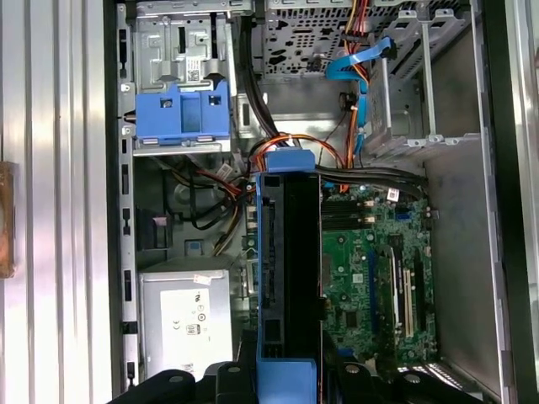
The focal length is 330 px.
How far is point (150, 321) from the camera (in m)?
0.291
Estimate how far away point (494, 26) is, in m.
0.294
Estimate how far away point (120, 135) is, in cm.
29.0
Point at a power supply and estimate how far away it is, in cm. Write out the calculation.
Location: (186, 316)
Edges: (142, 327), (230, 322)
Span in the image = √((230 - 142)² + (327 - 322)²) = 88 px
Real span ≈ 7.8 cm
Distance = focal length × real span / span in the image = 330 × 7.8 / 88 = 29.2 cm
